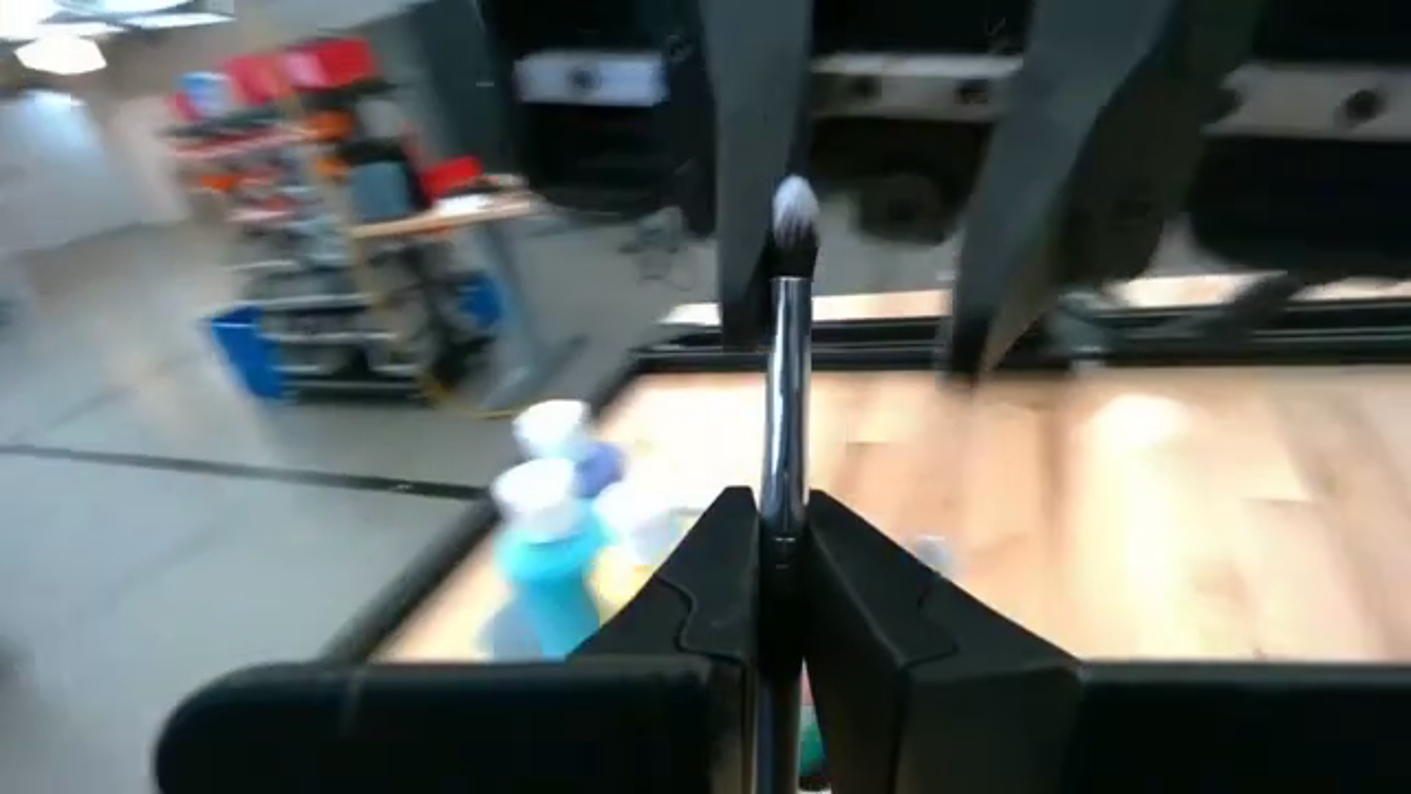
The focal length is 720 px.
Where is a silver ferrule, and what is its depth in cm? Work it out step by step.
Pixel: (785, 393)
Edge pixels: (781, 543), (794, 279)
Apparent size = √((794 - 781)² + (543 - 279)²) = 264 px
Real size ≈ 3.3 cm
Depth = focal length × real size / apparent size = 720 × 3.3 / 264 = 9.0 cm
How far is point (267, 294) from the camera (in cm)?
302.2
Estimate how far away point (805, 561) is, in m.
0.09
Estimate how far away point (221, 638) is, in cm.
188.5
